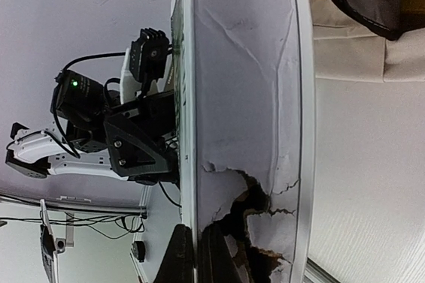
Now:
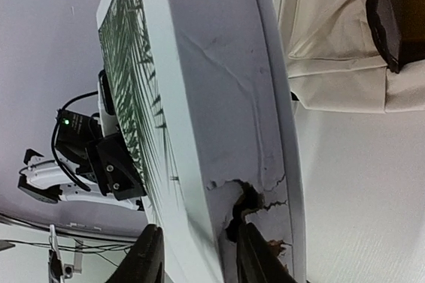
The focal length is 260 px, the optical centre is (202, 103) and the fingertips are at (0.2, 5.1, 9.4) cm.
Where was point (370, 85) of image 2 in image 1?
[368, 53]
